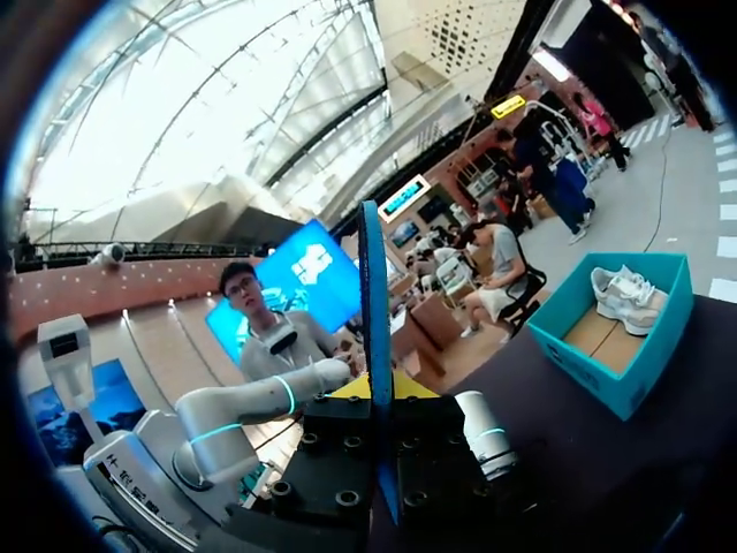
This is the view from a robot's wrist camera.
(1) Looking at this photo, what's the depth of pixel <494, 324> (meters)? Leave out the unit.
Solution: 1.982
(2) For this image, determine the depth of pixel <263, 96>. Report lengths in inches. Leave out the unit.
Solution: 125.8
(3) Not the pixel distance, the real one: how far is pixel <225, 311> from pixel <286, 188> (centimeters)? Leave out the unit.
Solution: 514.4
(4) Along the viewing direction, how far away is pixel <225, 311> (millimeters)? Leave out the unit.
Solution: 1323
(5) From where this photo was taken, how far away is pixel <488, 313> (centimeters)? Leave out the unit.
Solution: 190.7
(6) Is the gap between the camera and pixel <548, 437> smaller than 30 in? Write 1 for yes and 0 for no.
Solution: 1
